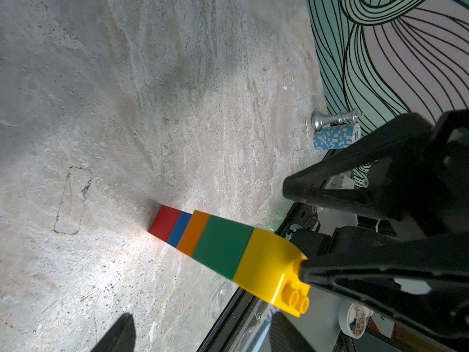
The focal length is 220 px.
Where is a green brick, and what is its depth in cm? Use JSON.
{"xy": [224, 239], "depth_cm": 13.8}
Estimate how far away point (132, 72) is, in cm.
20.6
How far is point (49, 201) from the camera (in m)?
0.177
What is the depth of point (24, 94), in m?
0.161
